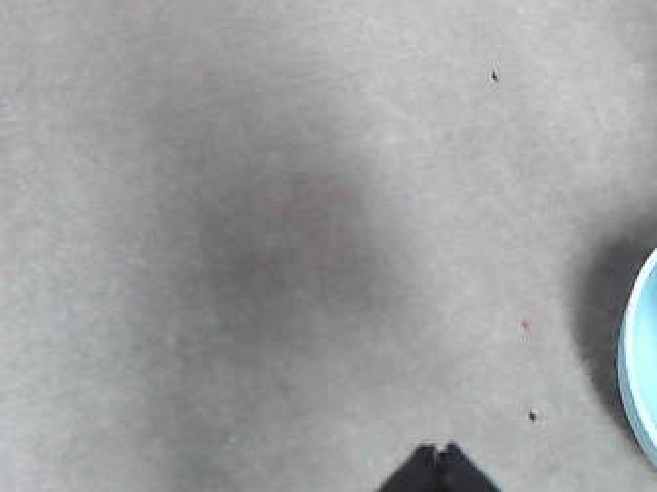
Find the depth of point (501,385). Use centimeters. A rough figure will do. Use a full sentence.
The scene depth at point (501,385) is 33 cm.

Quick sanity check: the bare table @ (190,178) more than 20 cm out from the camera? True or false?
true

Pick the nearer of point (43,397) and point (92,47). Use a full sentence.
Between point (92,47) and point (43,397), the nearer to the camera turns out to be point (43,397).

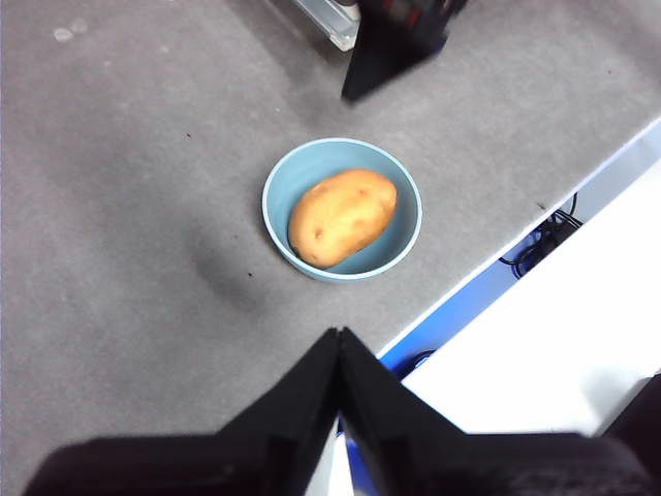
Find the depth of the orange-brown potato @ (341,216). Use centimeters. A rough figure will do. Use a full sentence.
The scene depth at the orange-brown potato @ (341,216) is 35 cm.

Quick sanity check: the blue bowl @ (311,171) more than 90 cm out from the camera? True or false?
false

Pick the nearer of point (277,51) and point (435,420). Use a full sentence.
Between point (435,420) and point (277,51), the nearer to the camera turns out to be point (435,420).

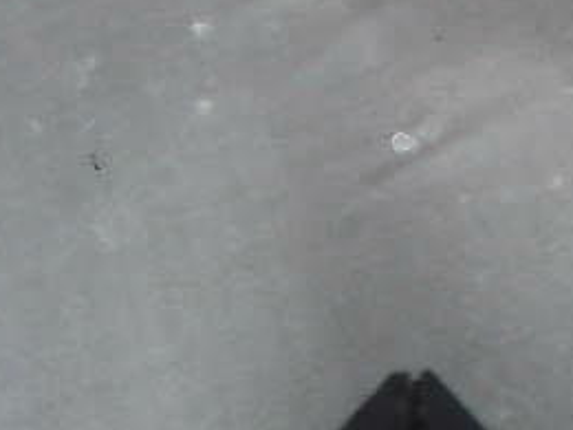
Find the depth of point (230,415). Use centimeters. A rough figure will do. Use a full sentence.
The scene depth at point (230,415) is 53 cm.

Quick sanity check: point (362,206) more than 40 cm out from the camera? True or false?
true

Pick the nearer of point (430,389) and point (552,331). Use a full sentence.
Between point (552,331) and point (430,389), the nearer to the camera turns out to be point (430,389).

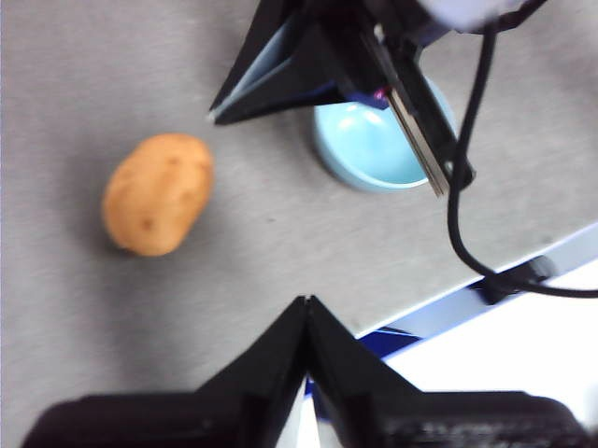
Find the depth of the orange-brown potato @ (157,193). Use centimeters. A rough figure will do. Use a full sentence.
The scene depth at the orange-brown potato @ (157,193) is 28 cm.

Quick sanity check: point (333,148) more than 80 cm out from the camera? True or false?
false

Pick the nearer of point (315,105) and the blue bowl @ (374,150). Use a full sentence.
Between the blue bowl @ (374,150) and point (315,105), the nearer to the camera turns out to be point (315,105).

